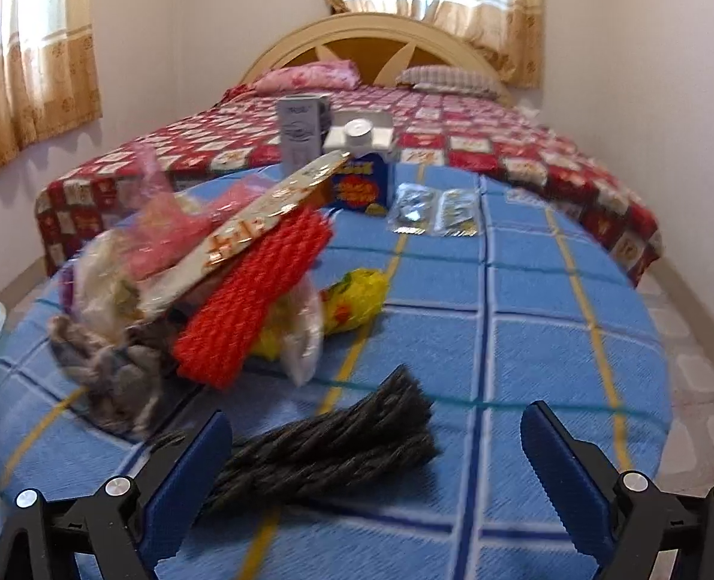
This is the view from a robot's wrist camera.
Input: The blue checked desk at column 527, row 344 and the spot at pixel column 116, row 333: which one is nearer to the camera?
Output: the spot at pixel column 116, row 333
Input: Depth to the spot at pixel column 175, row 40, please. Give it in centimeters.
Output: roughly 218.6 centimeters
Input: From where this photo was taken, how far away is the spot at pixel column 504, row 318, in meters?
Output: roughly 0.244 meters
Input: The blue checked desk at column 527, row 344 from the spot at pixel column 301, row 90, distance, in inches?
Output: roughly 83.7 inches
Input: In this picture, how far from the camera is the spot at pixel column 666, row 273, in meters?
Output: roughly 1.309 meters
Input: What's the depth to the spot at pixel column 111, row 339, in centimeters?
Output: roughly 18.7 centimeters
